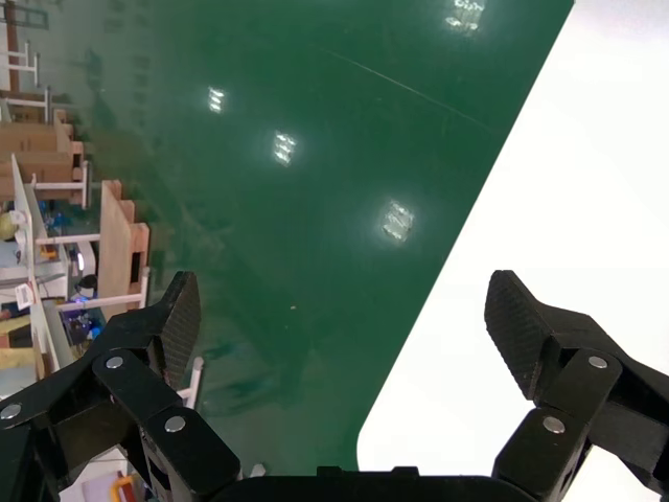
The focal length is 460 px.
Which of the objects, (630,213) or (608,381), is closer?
(608,381)

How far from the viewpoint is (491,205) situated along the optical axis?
0.299m

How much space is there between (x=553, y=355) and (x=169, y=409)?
93 mm

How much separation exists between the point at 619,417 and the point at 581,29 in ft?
0.735

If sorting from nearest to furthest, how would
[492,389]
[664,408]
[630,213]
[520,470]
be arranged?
1. [520,470]
2. [664,408]
3. [630,213]
4. [492,389]

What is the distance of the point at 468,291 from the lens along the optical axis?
31.3cm

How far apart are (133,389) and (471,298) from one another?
10.08 inches

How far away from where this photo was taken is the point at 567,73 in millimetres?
257

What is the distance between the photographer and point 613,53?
9.39 inches

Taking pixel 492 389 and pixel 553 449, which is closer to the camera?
pixel 553 449

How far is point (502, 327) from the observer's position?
0.146m

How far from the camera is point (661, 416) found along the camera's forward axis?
98 millimetres

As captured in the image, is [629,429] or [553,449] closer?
[553,449]

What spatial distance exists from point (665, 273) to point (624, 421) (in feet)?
0.526

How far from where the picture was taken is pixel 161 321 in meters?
0.123

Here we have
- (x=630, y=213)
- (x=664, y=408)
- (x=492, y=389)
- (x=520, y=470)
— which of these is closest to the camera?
(x=520, y=470)

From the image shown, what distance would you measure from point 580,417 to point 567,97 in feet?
0.728

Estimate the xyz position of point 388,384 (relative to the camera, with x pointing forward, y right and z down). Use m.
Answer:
(0.382, 0.045, 0.112)

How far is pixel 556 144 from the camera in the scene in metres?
0.263

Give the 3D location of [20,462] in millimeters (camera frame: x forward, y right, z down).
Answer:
(76, -55, 37)

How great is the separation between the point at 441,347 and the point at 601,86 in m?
0.192

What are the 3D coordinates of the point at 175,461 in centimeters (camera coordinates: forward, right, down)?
(7.6, -2.7, 3.6)

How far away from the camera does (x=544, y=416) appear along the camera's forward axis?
0.087m
